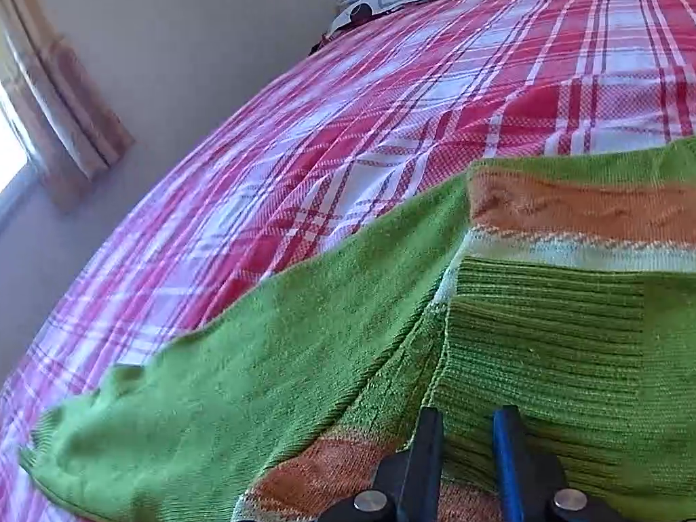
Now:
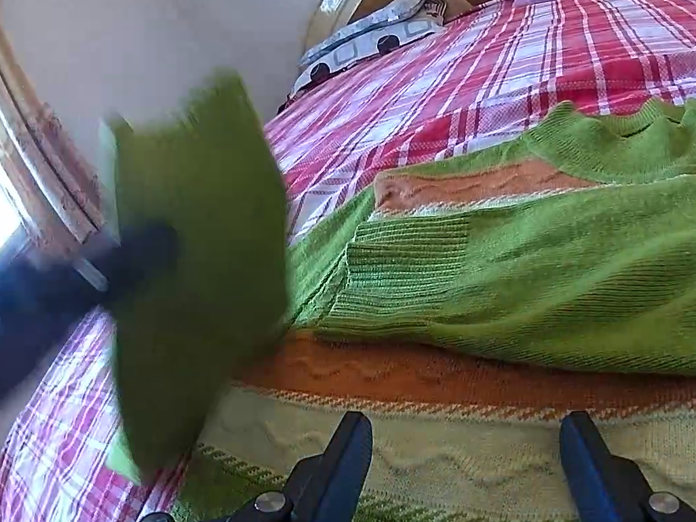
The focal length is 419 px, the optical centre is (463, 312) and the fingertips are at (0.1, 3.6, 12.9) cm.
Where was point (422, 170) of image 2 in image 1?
[539, 168]
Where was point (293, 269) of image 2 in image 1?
[339, 287]
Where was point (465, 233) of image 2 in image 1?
[638, 314]
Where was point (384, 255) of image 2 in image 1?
[515, 335]
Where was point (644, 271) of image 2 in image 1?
out of view
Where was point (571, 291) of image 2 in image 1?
out of view
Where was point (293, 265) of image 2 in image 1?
[339, 279]
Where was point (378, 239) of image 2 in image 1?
[502, 301]
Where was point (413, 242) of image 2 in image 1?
[561, 319]
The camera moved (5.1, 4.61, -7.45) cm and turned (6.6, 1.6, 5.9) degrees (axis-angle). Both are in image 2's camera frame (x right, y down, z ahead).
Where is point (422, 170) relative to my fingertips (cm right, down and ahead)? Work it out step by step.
Same point in image 1: (539, 168)
Lens distortion: small
Without the rotation = (539, 168) rotated by (-6.6, -1.6, -5.9) degrees = (513, 214)
Shift in x = 513 - 422 = 91 px
Pixels from centre = 513 - 463 = 50 px
Depth = (focal length * move right - pixels from centre * move ahead) / shift = (419 * 5.1 - 50 * (-7.45)) / 91 = (2136.9 - (-372.5)) / 91 = 2509.4 / 91 = 27.6 cm
Right of the camera: about -2.8 cm
Down from the camera: about -9.8 cm
From the fingertips = (right, down, depth) - fingertips = (-2.8, -9.8, 27.6) - (0.1, 3.6, 12.9) = (-2.9, -13.4, 14.7) cm
If I closed now, would that point be between the fingertips? no
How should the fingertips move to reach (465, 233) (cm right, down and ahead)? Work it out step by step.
Same point in image 1: (638, 314)
Lens distortion: small
Without the rotation = (638, 314) rotated by (-6.6, -1.6, -5.9) degrees = (627, 345)
Shift in x = 627 - 465 = 162 px
Pixels from centre = 627 - 463 = 164 px
Depth = (focal length * move right - pixels from centre * move ahead) / shift = (419 * 5.1 - 164 * (-7.45)) / 162 = (2136.9 - (-1221.8)) / 162 = 3358.7 / 162 = 20.7 cm
Right of the camera = (x - centre x) * depth / focal length = (465 - 463) * 20.7 / 419 = 0.1 cm
Down from the camera = (y - centre y) * depth / focal length = (233 - 312) * 20.7 / 419 = -3.9 cm
From the fingertips = (right, down, depth) - fingertips = (0.1, -3.9, 20.7) - (0.1, 3.6, 12.9) = (0.0, -7.5, 7.8) cm
If I closed now, would that point be between the fingertips? no
